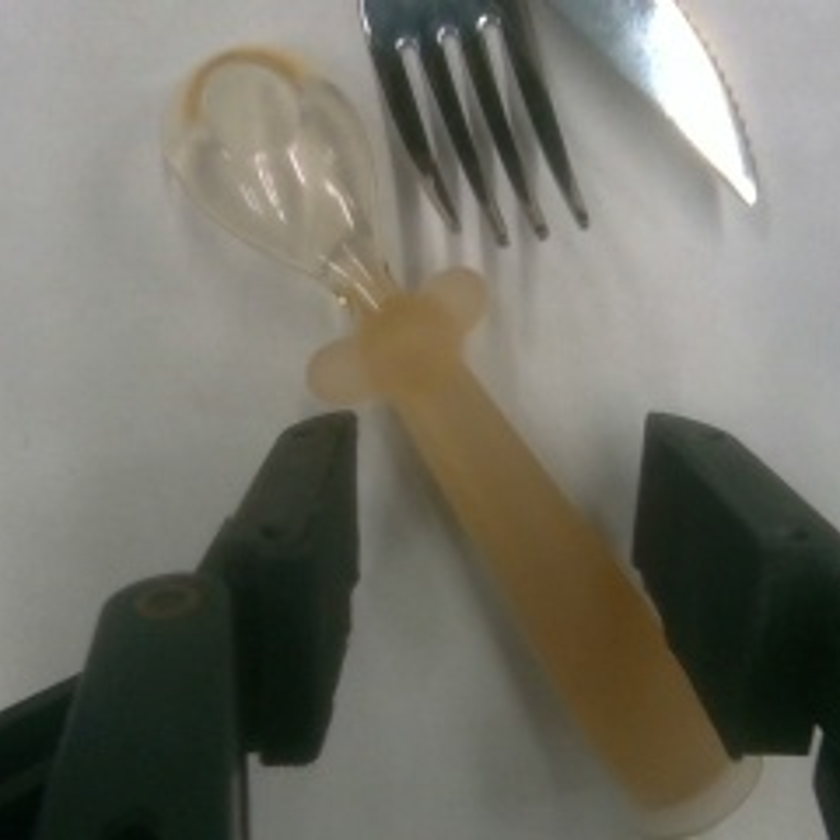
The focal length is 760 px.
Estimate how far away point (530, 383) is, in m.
0.116
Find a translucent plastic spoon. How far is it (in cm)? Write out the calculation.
Position in the image: (267, 148)
Edge pixels: (197, 70), (741, 795)
Span in pixels = √((741 - 197)² + (795 - 70)²) = 906 px
True span ≈ 12.9 cm
Distance from the camera = focal length × true span / span in pixels = 760 × 12.9 / 906 = 10.8 cm
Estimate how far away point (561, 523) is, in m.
0.112
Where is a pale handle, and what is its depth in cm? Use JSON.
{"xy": [582, 614], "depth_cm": 9.9}
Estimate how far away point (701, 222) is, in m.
0.115
